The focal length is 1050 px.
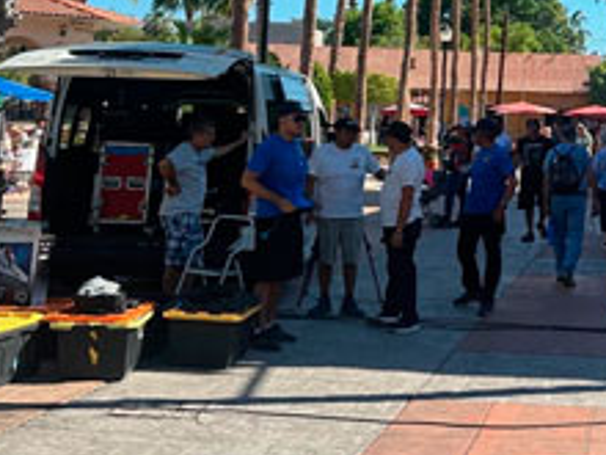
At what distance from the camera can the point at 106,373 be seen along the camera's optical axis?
7.03 m

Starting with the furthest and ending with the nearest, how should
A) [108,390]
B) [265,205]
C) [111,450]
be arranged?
[265,205], [108,390], [111,450]

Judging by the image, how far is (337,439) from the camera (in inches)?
223

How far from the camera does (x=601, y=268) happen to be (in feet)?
40.3

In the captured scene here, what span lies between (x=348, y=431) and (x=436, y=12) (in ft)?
99.0

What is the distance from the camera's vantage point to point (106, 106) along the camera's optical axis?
990cm

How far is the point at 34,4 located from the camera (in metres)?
30.5

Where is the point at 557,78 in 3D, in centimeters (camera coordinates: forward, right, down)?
(5671, 1405, -821)

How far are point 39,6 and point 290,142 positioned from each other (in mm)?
23949

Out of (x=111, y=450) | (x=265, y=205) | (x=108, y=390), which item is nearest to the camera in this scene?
(x=111, y=450)

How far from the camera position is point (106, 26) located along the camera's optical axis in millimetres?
33542

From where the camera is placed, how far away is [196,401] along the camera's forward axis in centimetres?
652

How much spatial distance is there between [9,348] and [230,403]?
1440 mm

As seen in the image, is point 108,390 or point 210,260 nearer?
point 108,390

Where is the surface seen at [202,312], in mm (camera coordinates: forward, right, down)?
(7307, -613, 543)

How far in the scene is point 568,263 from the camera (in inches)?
416

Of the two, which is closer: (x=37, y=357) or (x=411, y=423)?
(x=411, y=423)

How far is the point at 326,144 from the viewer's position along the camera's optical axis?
8546mm

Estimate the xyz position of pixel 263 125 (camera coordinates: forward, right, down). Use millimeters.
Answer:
(8797, -297, -838)

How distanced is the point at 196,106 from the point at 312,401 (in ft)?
13.7

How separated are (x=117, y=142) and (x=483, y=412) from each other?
4.76 meters

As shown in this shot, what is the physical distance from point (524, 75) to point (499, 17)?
1581cm

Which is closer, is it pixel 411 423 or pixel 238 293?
pixel 411 423
